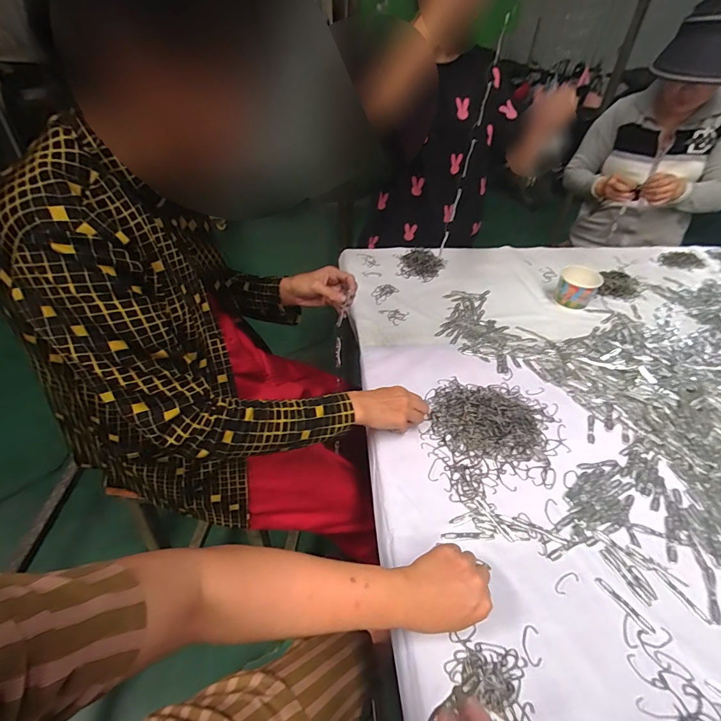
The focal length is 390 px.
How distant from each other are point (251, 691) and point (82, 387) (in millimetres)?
437

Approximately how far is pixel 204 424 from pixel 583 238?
1491 mm

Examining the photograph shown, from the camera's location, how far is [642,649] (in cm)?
43.3

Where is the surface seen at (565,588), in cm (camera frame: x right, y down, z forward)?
(24.8, 27.5, 47.6)

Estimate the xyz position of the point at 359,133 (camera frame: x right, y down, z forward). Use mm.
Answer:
(-3, -595, 1032)

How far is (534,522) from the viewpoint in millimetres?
538

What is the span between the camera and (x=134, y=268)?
0.426 meters

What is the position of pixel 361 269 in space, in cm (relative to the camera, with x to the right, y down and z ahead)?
(0.3, -24.4, 105.8)

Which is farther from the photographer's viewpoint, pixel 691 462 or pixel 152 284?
pixel 691 462

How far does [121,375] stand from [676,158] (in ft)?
5.219

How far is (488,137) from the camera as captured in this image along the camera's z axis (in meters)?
1.015

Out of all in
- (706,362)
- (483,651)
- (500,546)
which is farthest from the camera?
(706,362)

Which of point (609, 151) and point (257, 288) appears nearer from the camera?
point (257, 288)

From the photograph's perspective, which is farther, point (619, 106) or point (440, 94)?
point (619, 106)

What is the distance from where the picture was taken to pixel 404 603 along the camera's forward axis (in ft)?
1.239

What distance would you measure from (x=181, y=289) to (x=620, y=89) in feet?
7.187

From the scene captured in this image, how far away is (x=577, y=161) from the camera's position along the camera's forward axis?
139.1 centimetres

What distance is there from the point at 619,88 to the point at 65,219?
226.0 cm

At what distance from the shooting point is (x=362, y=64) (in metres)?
0.868

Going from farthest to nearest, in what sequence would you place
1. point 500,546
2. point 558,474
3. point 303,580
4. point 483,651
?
point 558,474, point 500,546, point 483,651, point 303,580

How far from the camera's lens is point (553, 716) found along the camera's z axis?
38.7 centimetres

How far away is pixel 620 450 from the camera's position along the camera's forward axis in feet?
2.089

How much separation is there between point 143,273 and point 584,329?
0.870m
